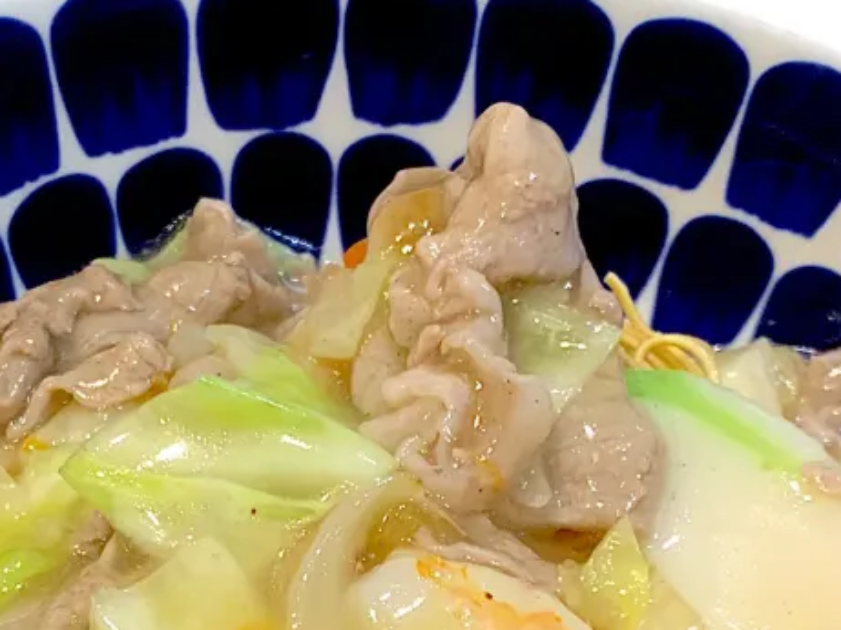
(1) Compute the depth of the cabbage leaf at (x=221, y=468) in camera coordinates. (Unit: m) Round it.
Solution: 0.25 m.
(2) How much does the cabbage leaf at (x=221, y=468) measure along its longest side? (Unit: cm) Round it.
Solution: 4 cm.
